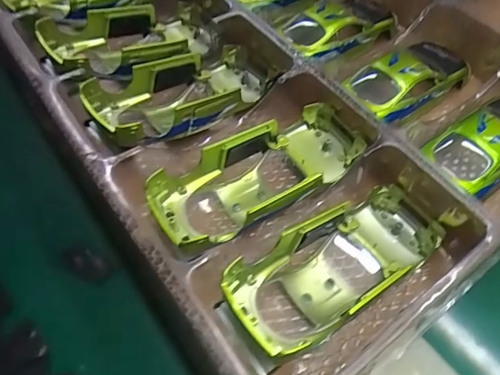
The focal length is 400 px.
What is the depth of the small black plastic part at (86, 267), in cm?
23.9
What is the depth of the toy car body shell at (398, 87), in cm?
31.1
